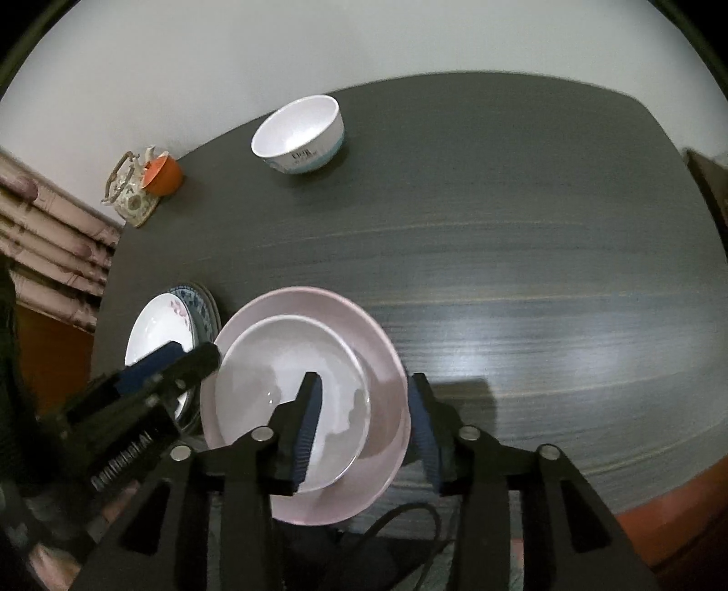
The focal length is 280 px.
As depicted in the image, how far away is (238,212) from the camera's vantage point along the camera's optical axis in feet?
1.061

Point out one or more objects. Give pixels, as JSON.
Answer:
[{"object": "black cable", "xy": [416, 505]}]

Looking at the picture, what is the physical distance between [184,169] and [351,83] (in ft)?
1.206

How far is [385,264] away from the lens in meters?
0.241

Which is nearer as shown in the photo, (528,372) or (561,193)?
(528,372)

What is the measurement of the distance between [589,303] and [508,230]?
0.319ft

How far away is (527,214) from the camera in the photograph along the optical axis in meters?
0.216

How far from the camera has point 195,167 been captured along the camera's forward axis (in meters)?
0.421

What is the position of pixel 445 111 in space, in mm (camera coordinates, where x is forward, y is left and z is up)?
(283, -105, 247)

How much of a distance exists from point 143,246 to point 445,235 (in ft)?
1.687

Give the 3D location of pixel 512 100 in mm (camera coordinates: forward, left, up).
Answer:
(264, -202, 279)

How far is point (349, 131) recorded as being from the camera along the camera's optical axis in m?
0.313

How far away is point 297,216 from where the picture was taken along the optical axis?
0.945 feet

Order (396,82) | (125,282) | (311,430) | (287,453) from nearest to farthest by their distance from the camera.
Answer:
(287,453)
(311,430)
(396,82)
(125,282)

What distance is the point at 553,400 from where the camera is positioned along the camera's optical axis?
0.168 m

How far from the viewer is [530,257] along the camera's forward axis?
20.5 centimetres

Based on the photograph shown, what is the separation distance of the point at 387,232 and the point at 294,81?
33.8 cm

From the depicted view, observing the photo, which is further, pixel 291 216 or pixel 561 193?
pixel 291 216
